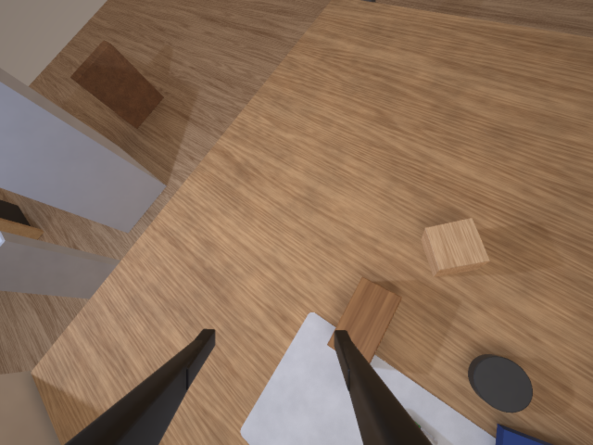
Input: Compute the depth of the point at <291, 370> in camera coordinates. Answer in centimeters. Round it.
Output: 41 cm
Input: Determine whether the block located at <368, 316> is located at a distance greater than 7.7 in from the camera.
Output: yes
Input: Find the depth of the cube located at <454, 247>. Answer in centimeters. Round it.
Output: 35 cm
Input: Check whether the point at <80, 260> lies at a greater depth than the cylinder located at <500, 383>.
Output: yes
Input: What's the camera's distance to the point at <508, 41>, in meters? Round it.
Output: 0.49 m
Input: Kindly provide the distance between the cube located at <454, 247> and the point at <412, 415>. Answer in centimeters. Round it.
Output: 22 cm
